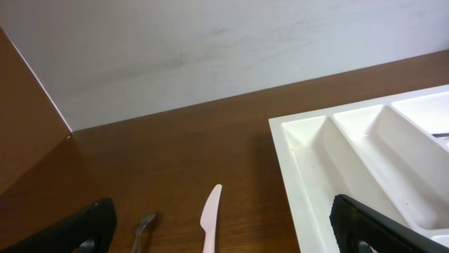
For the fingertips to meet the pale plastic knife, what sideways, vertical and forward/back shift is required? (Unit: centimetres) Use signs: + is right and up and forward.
-2, -16, 14
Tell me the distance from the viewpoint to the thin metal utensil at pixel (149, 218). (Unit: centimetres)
31
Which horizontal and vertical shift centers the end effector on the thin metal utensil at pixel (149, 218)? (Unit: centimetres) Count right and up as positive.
-10, -18
